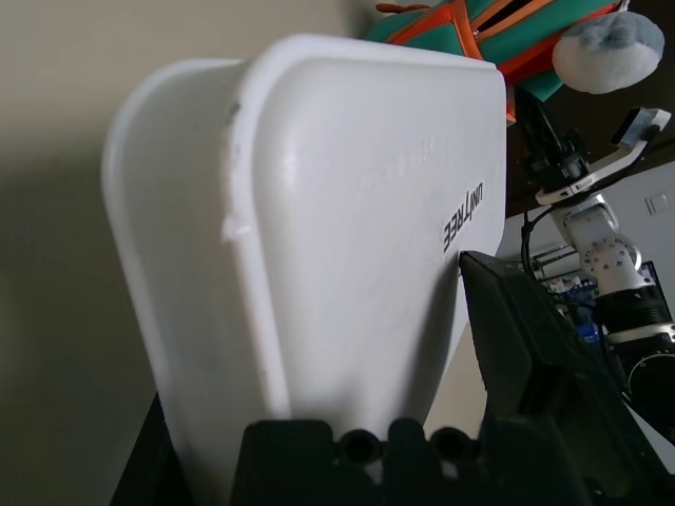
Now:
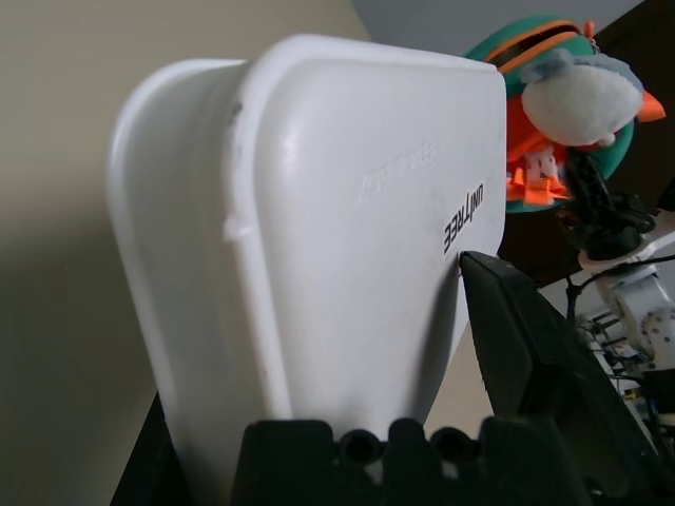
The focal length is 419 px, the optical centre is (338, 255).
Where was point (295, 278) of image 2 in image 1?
moved
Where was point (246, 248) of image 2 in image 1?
moved
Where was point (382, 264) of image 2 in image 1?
moved
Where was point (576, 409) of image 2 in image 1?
on the gripper
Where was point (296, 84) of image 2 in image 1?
moved
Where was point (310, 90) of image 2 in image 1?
moved
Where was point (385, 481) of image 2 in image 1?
on the gripper
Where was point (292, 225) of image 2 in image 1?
moved
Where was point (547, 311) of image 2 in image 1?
on the gripper
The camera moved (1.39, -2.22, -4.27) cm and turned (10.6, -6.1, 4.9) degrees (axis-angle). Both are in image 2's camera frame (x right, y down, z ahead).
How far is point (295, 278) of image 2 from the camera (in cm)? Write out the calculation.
Match in image 1: it moved, so can't triangulate
Estimated depth ≈ 6.4 cm
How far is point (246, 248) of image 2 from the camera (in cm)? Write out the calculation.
Match in image 1: it moved, so can't triangulate
Estimated depth ≈ 6.0 cm
